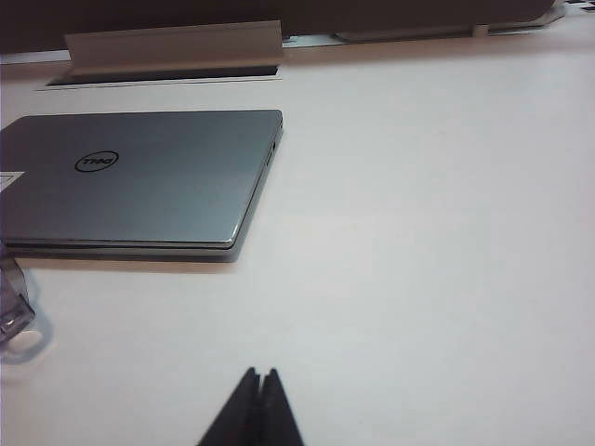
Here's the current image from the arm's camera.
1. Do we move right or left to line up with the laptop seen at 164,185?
left
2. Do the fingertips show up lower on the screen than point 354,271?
yes
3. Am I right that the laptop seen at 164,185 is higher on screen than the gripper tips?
yes
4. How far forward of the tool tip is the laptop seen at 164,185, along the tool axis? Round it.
about 0.26 meters
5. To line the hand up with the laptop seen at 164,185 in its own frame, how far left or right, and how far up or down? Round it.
left: 0.11 meters, then down: 0.08 meters
